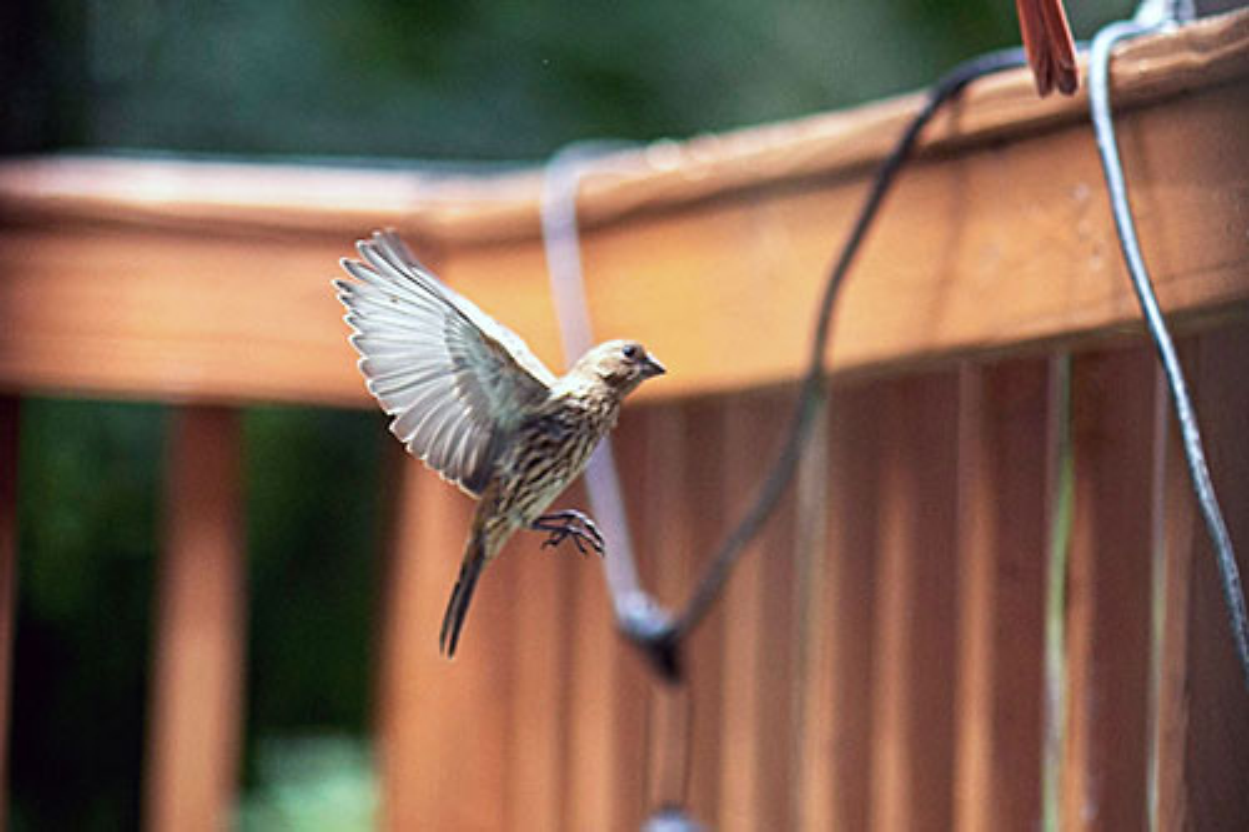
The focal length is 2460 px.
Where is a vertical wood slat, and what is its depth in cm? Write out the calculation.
Location: (1000, 595)
Edge pixels: (995, 825), (1005, 366)
Size in pixels = √((1005 - 995)² + (825 - 366)²) = 459 px
Physical size ≈ 21.8 cm
Depth = focal length · physical size / size in pixels = 2460 · 21.8 / 459 = 116.8 cm
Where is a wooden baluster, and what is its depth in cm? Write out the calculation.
Location: (1110, 590)
Edge pixels: (1105, 825), (1115, 351)
Size in pixels = √((1115 - 1105)² + (825 - 351)²) = 474 px
Physical size ≈ 20.2 cm
Depth = focal length · physical size / size in pixels = 2460 · 20.2 / 474 = 104.8 cm
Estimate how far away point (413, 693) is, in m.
1.737
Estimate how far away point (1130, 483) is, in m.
1.034
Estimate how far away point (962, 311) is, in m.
1.145
